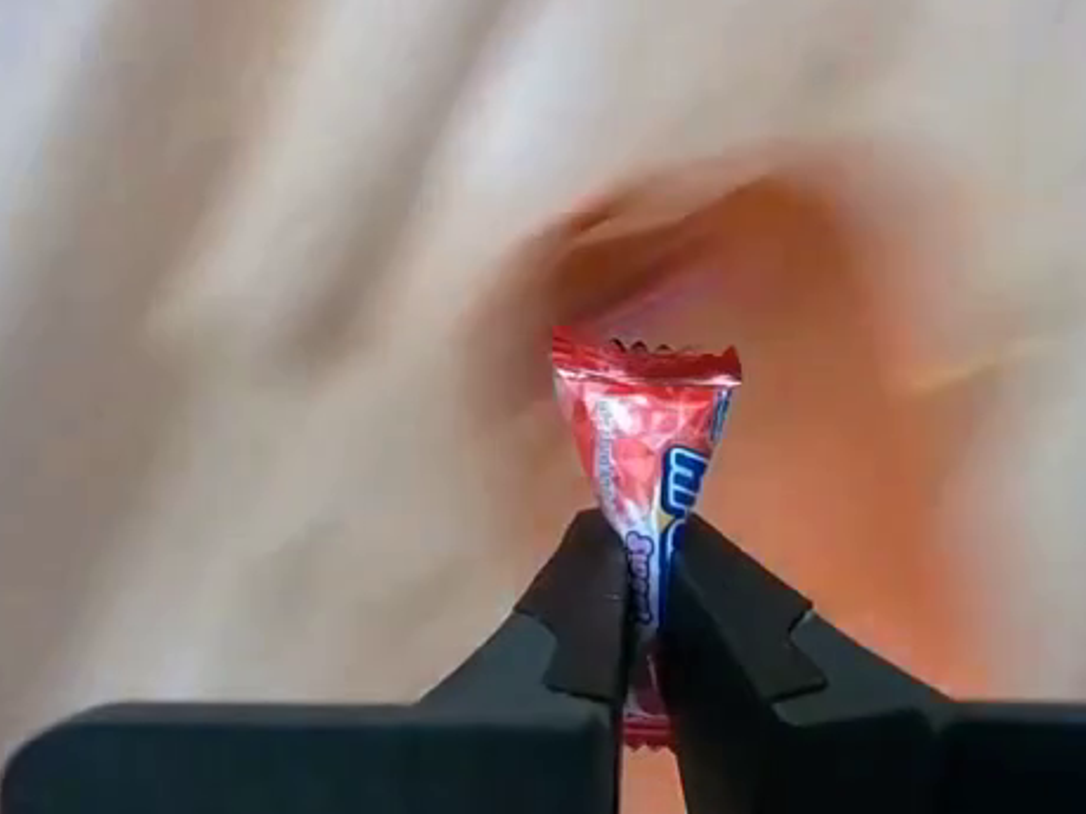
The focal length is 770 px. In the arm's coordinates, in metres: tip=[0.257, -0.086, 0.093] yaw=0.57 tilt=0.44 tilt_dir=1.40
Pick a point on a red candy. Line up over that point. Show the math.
Red candy: at (643, 397)
Going straight down, the gripper lands at: (495, 476)
Offset right in the picture ≈ -0.005 m (measured in the arm's xy plane; from this camera angle, the point appears right of the landing spot)
Offset up in the picture ≈ 0.021 m
Picture right, in the arm's axes = (cos(yaw), sin(yaw)) = (cos(0.57), sin(0.57)) = (0.842, 0.540)
Picture up, in the arm's axes = (-sin(yaw), cos(yaw)) = (-0.540, 0.842)
Move = offset right · picture right + offset up · picture up = -0.005 · (0.842, 0.540) + 0.021 · (-0.540, 0.842) = (-0.016, 0.015) m
Goal = tip + move = (0.257, -0.086) + (-0.016, 0.015) = (0.241, -0.071) m
Length of the move = √((-0.016)² + 0.015²) = 0.022 m
Lined up before the move (within 0.02 m)? 0.022 ≥ 0.02, so no
